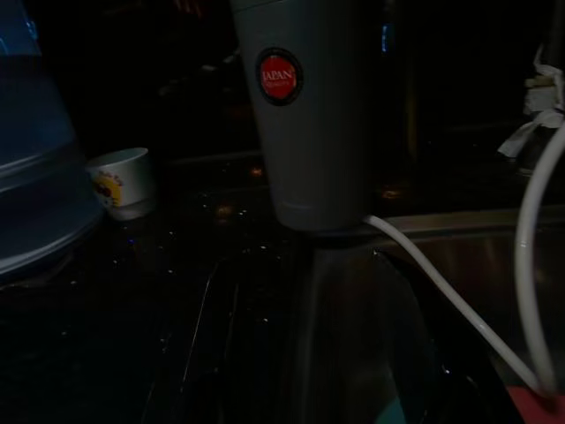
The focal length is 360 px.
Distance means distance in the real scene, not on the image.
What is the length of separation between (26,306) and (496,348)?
45.1 cm

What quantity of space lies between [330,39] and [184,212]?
0.29 meters

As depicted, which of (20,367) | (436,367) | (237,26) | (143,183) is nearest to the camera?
(436,367)

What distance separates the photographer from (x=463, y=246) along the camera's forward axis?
38.6 cm

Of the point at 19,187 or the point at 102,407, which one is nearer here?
the point at 102,407

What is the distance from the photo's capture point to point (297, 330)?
0.906ft

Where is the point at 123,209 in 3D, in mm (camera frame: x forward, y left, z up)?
(476, 209, -7)

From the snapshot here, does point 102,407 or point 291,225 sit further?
point 291,225

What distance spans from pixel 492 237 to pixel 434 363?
0.37 metres

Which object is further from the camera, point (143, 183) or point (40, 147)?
point (143, 183)

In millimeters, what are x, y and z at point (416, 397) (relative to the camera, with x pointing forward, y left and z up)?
(75, -28, -41)

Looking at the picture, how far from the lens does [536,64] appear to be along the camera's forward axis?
0.37 meters

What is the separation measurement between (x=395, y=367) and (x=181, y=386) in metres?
0.05

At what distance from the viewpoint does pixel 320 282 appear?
0.36 meters

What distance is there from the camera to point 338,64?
0.988ft

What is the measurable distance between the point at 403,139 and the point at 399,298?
13.18 inches

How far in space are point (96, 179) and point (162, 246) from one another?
0.460 feet

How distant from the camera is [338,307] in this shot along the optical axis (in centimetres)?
36.8

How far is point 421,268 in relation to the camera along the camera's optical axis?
0.39 metres

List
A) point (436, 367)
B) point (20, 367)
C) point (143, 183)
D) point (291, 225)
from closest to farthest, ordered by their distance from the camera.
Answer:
point (436, 367), point (20, 367), point (291, 225), point (143, 183)

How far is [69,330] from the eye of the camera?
0.29m

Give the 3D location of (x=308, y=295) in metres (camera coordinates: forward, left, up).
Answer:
(0.329, -0.025, -0.083)

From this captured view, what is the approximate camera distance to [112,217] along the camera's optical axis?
19.08 inches
